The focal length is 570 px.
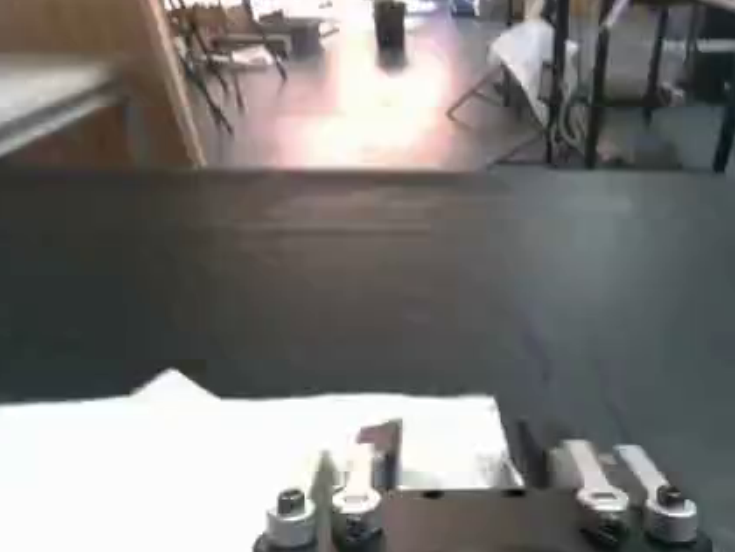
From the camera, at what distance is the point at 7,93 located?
958mm

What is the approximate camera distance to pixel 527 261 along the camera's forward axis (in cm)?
38.0

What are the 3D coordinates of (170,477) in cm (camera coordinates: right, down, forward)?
(-8.2, 8.5, 24.7)

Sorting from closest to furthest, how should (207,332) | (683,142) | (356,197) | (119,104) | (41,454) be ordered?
(41,454) → (207,332) → (356,197) → (119,104) → (683,142)

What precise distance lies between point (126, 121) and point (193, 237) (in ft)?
2.62

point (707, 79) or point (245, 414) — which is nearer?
point (245, 414)

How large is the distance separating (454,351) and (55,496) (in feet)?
0.64

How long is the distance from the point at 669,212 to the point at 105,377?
39.9cm

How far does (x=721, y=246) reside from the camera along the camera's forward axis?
1.214 ft

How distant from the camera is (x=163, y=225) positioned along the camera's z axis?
48.5cm

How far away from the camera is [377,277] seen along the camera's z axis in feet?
1.26

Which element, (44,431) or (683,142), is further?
(683,142)

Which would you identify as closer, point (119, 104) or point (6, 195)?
point (6, 195)

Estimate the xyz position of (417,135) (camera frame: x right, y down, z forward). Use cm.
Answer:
(28.8, -78.0, 321.8)

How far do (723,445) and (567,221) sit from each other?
223mm

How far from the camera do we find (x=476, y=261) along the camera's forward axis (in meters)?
0.39

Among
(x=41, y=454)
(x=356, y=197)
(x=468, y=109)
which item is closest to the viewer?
(x=41, y=454)

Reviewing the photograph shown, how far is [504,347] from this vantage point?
0.31m

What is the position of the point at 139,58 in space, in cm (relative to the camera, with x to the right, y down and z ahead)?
(-43.3, -41.5, 116.2)

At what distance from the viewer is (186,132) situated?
1.09 metres

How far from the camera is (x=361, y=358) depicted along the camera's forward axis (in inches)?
12.44

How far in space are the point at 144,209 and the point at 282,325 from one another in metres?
0.23

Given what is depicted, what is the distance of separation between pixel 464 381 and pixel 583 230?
0.18 meters
